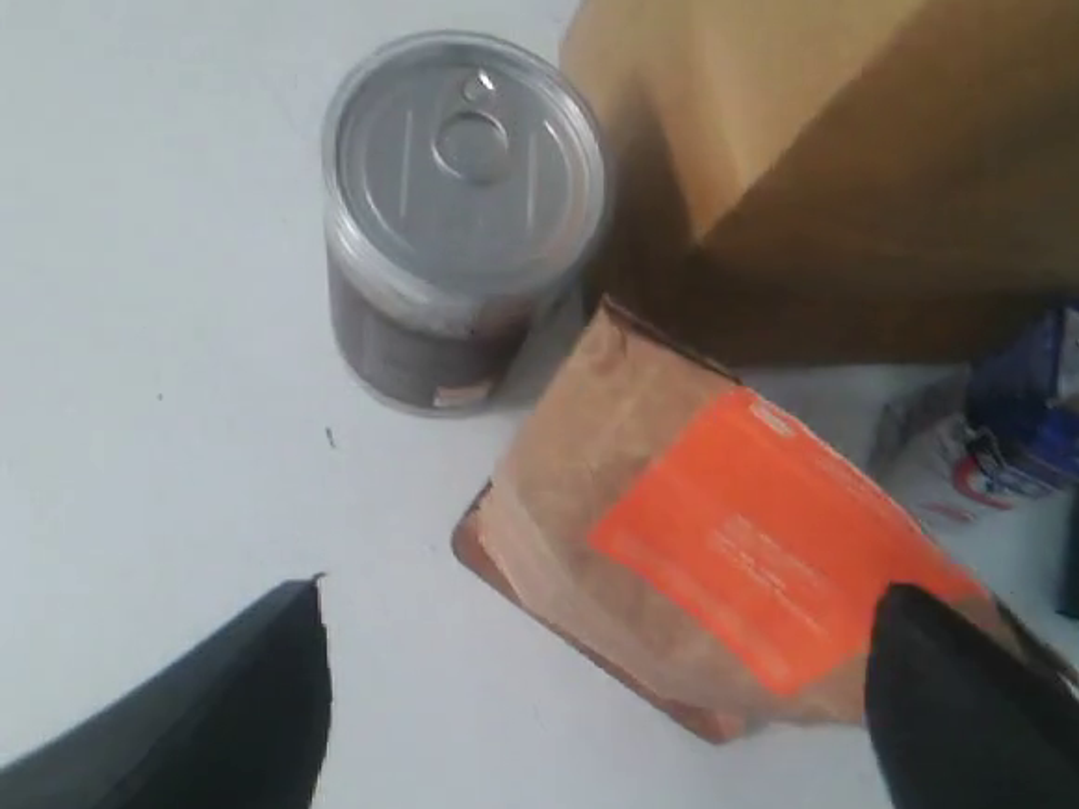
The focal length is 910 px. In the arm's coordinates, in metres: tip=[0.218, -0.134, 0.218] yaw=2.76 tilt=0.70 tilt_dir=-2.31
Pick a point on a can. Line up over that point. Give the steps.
Can: at (468, 177)
Going straight down, the gripper lands at: (422, 664)
Error right in the picture ~ -0.008 m, after correcting for the viewing angle (in raw pixels, the point is right of the landing spot)
Error up in the picture ~ 0.122 m
Picture right, in the arm's axes = (cos(yaw), sin(yaw)) = (cos(2.76), sin(2.76)) = (-0.928, 0.372)
Picture up, in the arm's axes = (-sin(yaw), cos(yaw)) = (-0.372, -0.928)
Move = error right * picture right + error up * picture up = -0.008 * (-0.928, 0.372) + 0.122 * (-0.372, -0.928) = (-0.038, -0.116) m
Target = tip + move = (0.218, -0.134) + (-0.038, -0.116) = (0.180, -0.250) m
Distance to move = sqrt((-0.038)**2 + (-0.116)**2) = 0.122 m
Lined up to begin with (within 0.02 m)? 0.122 >= 0.02, so no
